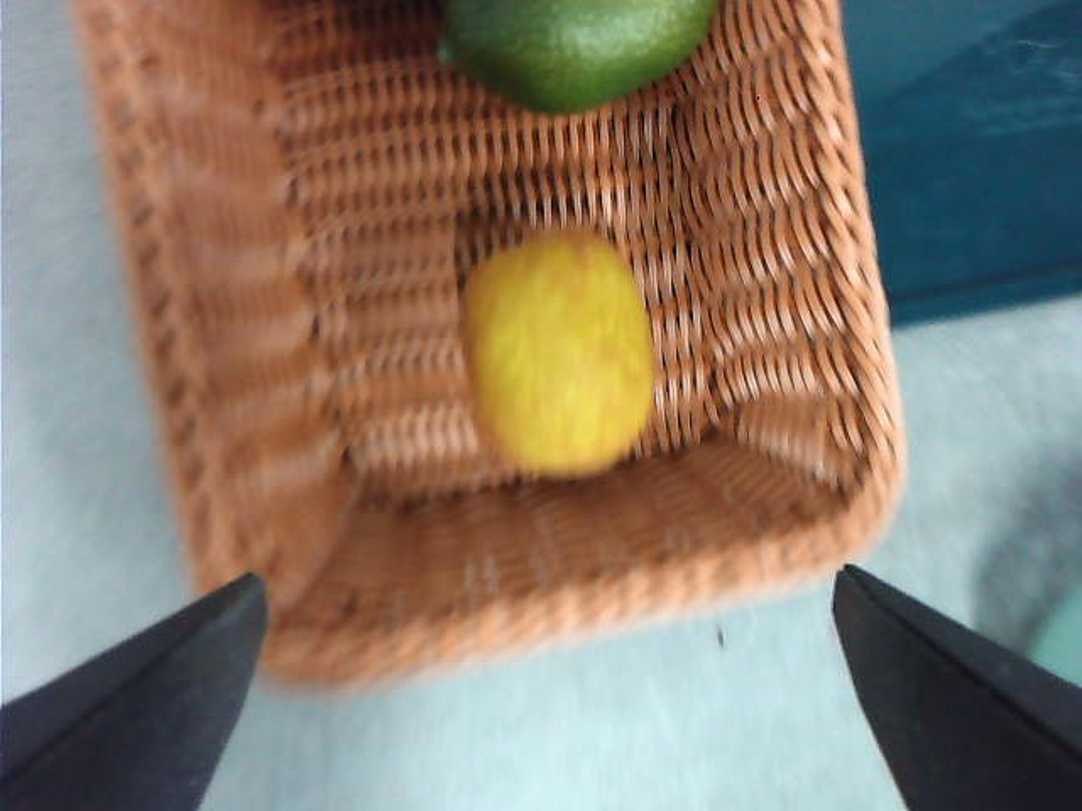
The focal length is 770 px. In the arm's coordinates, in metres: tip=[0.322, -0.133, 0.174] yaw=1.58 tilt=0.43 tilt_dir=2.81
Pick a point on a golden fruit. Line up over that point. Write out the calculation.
Golden fruit: at (558, 353)
Where the gripper would land: (500, 516)
Gap right in the picture ≈ 0.013 m
Gap up in the picture ≈ 0.048 m
Picture right, in the arm's axes = (cos(yaw), sin(yaw)) = (cos(1.58), sin(1.58)) = (-0.009, 1.000)
Picture up, in the arm's axes = (-sin(yaw), cos(yaw)) = (-1.000, -0.009)
Move = gap right * picture right + gap up * picture up = 0.013 * (-0.009, 1.000) + 0.048 * (-1.000, -0.009) = (-0.048, 0.013) m
New position = tip + move = (0.322, -0.133) + (-0.048, 0.013) = (0.274, -0.120) m
Distance to move = sqrt((-0.048)^2 + 0.013^2) = 0.050 m
Lined up before moving (within 0.02 m)? 0.050 >= 0.02, so no
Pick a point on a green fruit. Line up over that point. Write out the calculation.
Green fruit: at (579, 41)
Where the gripper would land: (500, 516)
Gap right in the picture ≈ 0.020 m
Gap up in the picture ≈ 0.135 m
Picture right, in the arm's axes = (cos(yaw), sin(yaw)) = (cos(1.58), sin(1.58)) = (-0.009, 1.000)
Picture up, in the arm's axes = (-sin(yaw), cos(yaw)) = (-1.000, -0.009)
Move = gap right * picture right + gap up * picture up = 0.020 * (-0.009, 1.000) + 0.135 * (-1.000, -0.009) = (-0.135, 0.019) m
New position = tip + move = (0.322, -0.133) + (-0.135, 0.019) = (0.187, -0.114) m
Distance to move = sqrt((-0.135)^2 + 0.019^2) = 0.136 m
Lined up before moving (within 0.02 m)? 0.136 >= 0.02, so no
